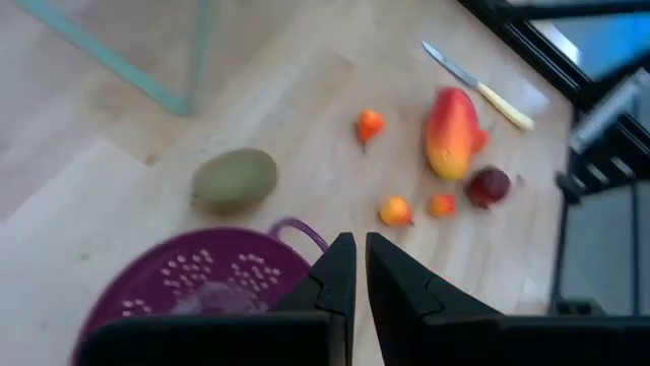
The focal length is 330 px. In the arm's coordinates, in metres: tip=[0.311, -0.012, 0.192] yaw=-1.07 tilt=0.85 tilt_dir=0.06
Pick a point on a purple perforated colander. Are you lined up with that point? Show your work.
Purple perforated colander: at (238, 259)
Where the gripper would land if lowered vertically: (242, 290)
Error right in the picture ≈ -0.008 m
Error up in the picture ≈ 0.021 m
Picture right, in the arm's axes = (cos(yaw), sin(yaw)) = (cos(-1.07), sin(-1.07)) = (0.480, -0.877)
Picture up, in the arm's axes = (-sin(yaw), cos(yaw)) = (0.877, 0.480)
Move = error right × picture right + error up × picture up = -0.008 × (0.480, -0.877) + 0.021 × (0.877, 0.480) = (0.015, 0.017) m
Goal = tip + move = (0.311, -0.012) + (0.015, 0.017) = (0.326, 0.005) m
Distance to move = √(0.015² + 0.017²) = 0.023 m
Lined up (within 0.02 m)? 0.023 ≥ 0.02, so no
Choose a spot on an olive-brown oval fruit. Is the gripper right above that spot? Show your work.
Olive-brown oval fruit: at (236, 179)
Where the gripper would land if lowered vertically: (242, 290)
Error right in the picture ≈ -0.018 m
Error up in the picture ≈ 0.082 m
Picture right, in the arm's axes = (cos(yaw), sin(yaw)) = (cos(-1.07), sin(-1.07)) = (0.480, -0.877)
Picture up, in the arm's axes = (-sin(yaw), cos(yaw)) = (0.877, 0.480)
Move = error right × picture right + error up × picture up = -0.018 × (0.480, -0.877) + 0.082 × (0.877, 0.480) = (0.063, 0.055) m
Goal = tip + move = (0.311, -0.012) + (0.063, 0.055) = (0.374, 0.043) m
Distance to move = √(0.063² + 0.055²) = 0.084 m
Lined up (within 0.02 m)? 0.084 ≥ 0.02, so no
